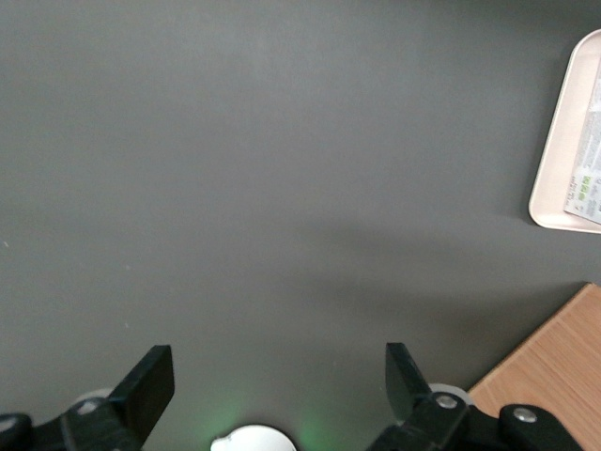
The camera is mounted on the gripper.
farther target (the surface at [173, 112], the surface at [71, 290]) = the surface at [71, 290]
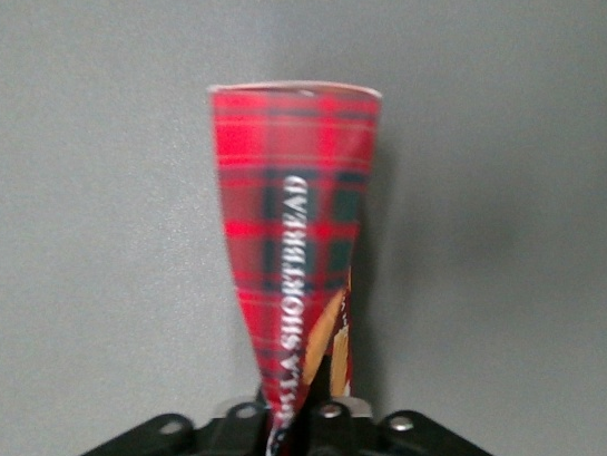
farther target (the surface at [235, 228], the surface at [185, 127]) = the surface at [185, 127]
